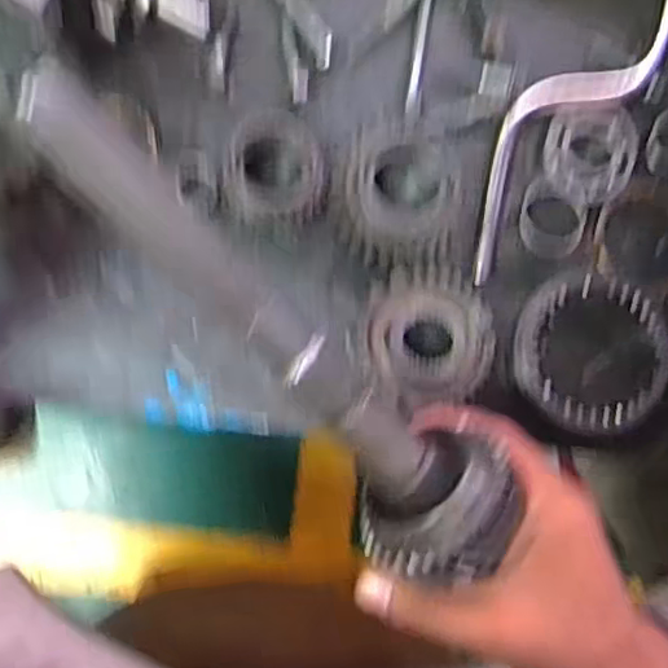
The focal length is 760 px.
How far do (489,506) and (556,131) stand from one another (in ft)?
0.73

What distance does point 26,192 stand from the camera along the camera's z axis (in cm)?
37.2

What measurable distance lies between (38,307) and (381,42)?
22.7 cm

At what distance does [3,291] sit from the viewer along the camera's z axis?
377 mm

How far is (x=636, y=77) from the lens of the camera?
41.0 centimetres

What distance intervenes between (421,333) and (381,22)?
0.17 metres

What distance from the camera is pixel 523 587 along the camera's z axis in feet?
0.99

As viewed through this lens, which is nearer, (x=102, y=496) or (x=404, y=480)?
(x=404, y=480)

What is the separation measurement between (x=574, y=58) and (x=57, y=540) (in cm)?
90.9

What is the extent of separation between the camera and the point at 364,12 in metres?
0.41

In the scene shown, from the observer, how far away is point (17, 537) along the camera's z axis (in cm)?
101.1

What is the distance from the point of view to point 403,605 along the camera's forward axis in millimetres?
302

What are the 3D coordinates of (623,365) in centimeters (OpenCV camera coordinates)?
(15.8, 1.7, 41.4)

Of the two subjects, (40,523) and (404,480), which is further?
(40,523)

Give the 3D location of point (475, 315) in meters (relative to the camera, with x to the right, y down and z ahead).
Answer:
(0.072, -0.009, 0.385)

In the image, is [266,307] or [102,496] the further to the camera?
[102,496]

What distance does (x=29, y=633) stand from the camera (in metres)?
0.43

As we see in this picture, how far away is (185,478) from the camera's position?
3.603 feet

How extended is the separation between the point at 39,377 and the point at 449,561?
22.6cm

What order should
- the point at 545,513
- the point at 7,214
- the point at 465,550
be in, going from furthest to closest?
the point at 7,214, the point at 545,513, the point at 465,550

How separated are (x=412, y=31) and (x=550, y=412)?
217 millimetres

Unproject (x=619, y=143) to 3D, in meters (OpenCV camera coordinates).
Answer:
(0.154, -0.103, 0.412)

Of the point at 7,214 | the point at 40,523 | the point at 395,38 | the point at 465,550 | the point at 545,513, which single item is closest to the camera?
the point at 465,550
